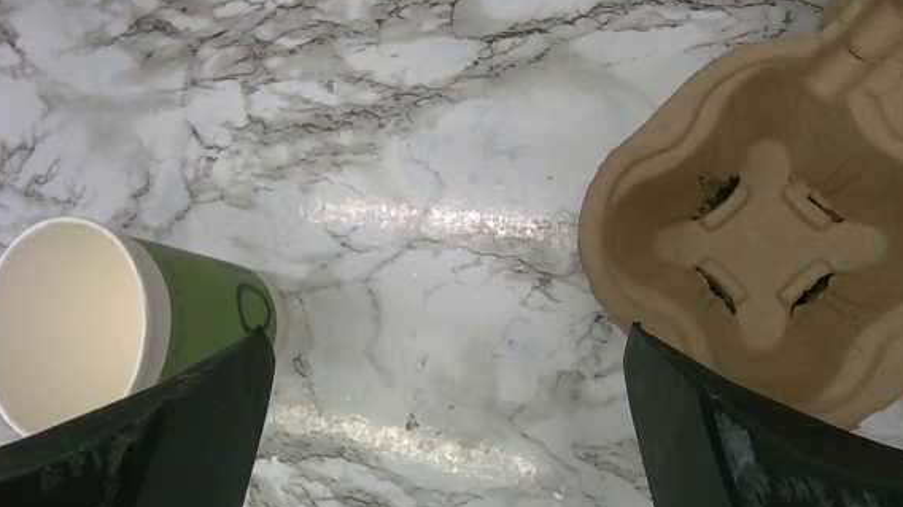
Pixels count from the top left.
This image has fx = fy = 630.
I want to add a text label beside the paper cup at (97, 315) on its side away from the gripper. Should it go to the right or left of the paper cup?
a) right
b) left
b)
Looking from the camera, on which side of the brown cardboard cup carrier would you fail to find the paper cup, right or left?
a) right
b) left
a)
